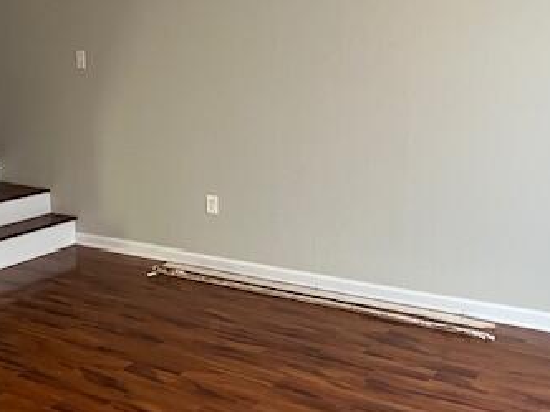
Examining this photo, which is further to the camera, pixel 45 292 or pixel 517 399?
pixel 45 292

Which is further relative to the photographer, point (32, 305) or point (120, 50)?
point (120, 50)

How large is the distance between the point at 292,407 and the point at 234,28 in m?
2.20

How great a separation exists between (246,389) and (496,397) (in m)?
0.93

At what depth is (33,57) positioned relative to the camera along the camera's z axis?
507 cm

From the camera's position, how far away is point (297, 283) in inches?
172

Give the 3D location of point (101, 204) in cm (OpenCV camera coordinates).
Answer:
(-112, -1, 500)

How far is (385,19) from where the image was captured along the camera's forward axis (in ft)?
12.7

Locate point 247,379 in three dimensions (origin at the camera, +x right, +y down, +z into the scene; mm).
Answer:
(-112, 691, 3162)

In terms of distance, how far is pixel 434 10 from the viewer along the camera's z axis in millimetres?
3742

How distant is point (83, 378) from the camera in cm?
311

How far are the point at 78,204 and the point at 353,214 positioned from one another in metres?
1.94

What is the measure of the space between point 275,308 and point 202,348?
0.64 meters

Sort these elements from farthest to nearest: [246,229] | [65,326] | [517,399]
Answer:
1. [246,229]
2. [65,326]
3. [517,399]

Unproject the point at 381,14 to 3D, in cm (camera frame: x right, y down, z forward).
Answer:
(51, -93, 387)

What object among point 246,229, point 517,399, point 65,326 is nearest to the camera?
point 517,399

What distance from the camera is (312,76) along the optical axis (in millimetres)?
4116

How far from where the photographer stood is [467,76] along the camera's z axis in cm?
373

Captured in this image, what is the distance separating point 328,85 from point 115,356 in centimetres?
175

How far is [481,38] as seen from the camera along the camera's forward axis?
3.67 metres

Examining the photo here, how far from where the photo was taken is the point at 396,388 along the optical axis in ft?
10.3

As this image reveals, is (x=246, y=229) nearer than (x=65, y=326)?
No

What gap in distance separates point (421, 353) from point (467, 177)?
0.87 meters
